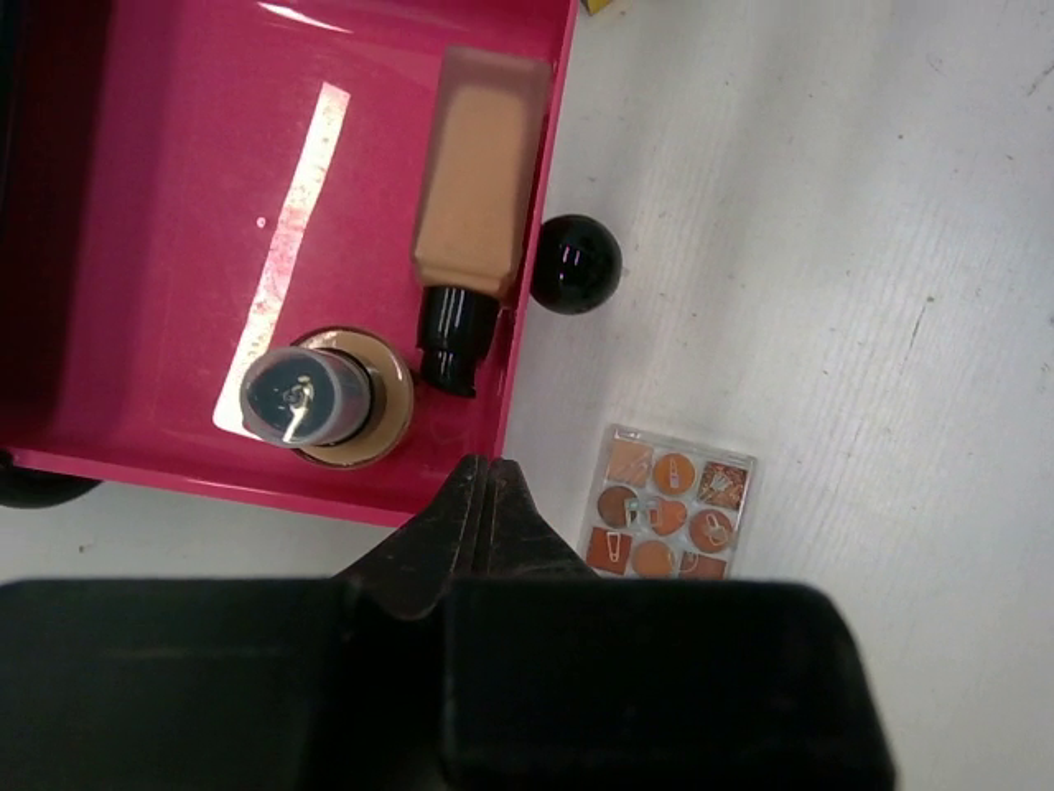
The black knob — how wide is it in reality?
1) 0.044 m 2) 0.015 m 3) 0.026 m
3
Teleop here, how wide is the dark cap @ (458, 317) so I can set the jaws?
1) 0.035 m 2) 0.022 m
2
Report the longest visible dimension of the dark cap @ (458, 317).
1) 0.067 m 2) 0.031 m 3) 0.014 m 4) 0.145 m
2
